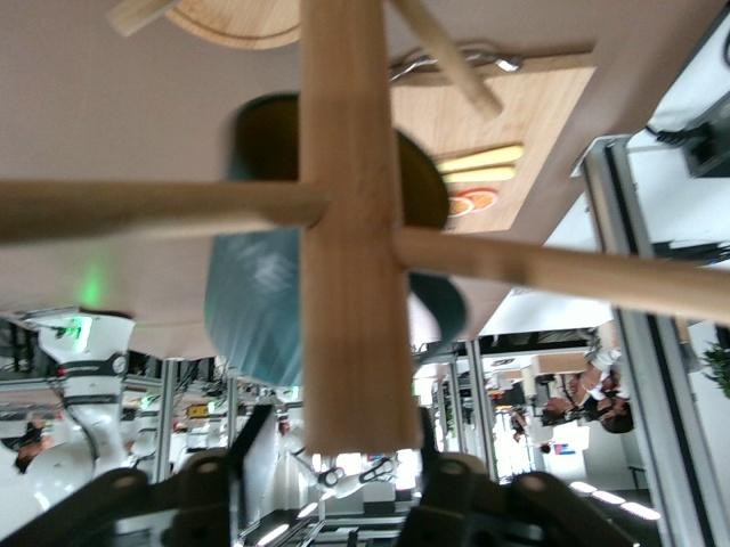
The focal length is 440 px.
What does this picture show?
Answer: An upside-down view from a robot gripper shows a wooden stand with pegs in front of a teal mug, with a table and a busy robotics workspace beyond.
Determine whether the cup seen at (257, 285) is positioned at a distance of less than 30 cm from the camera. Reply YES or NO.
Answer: YES
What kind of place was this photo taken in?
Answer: An indoor robotics lab or workshop
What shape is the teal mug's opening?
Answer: It is round.
